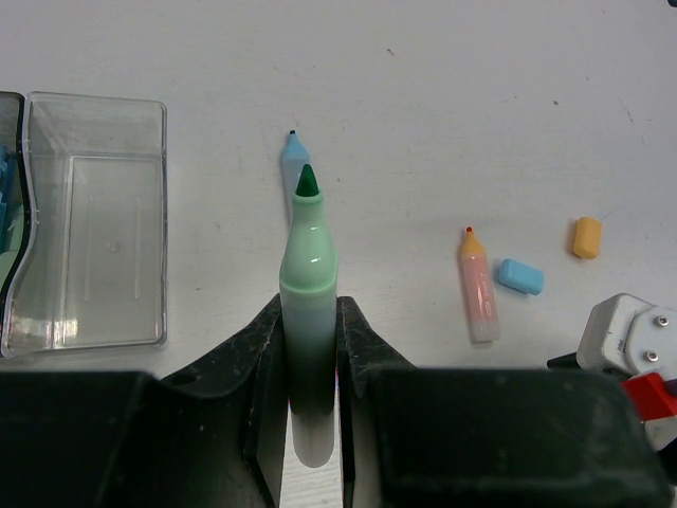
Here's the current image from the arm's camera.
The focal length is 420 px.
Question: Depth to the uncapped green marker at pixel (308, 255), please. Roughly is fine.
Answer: About 10 cm.

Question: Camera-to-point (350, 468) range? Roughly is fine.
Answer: About 7 cm.

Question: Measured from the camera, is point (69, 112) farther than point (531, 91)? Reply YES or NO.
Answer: NO.

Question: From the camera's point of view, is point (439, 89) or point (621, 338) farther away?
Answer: Point (439, 89).

